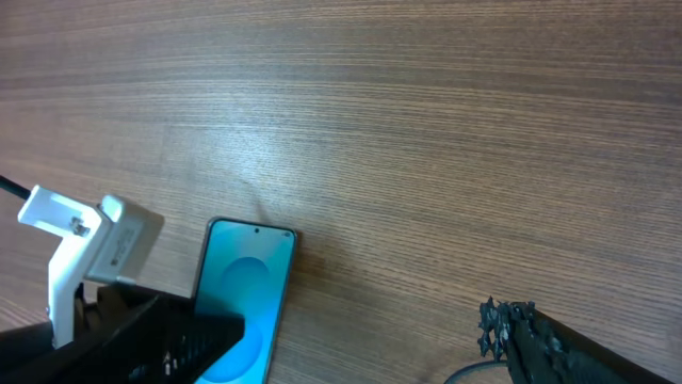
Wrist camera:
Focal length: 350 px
By how much, and which way, is the phone at column 245, row 266 off to the side of the gripper? A rough figure will do.
Should be 7 cm left.

how far is the phone at column 245, row 266 in front of gripper along the direction its pointing
A rough figure will do.
Approximately 13 cm.

